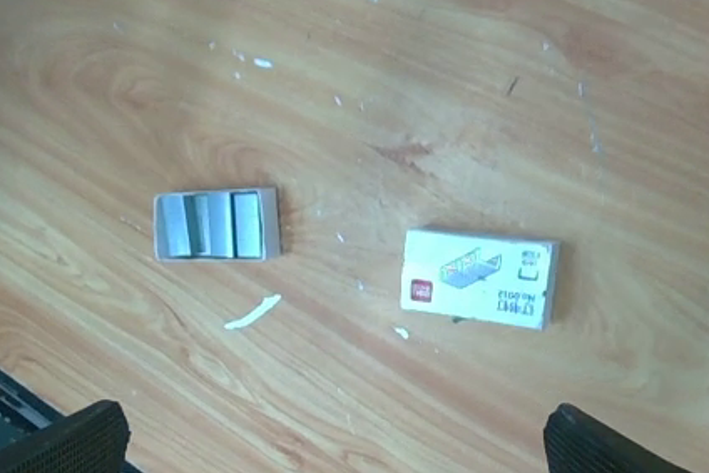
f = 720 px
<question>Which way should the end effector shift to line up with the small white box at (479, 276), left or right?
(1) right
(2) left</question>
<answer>(1) right</answer>
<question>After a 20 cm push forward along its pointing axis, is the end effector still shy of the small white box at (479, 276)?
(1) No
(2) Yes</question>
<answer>(1) No</answer>
